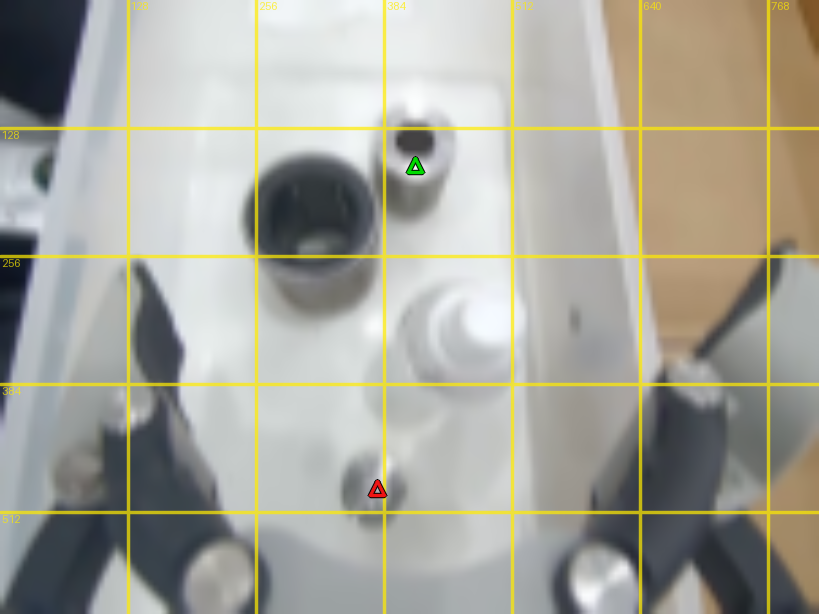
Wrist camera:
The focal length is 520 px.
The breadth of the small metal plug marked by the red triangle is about 0.023m.
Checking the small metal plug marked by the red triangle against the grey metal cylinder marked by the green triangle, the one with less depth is the small metal plug.
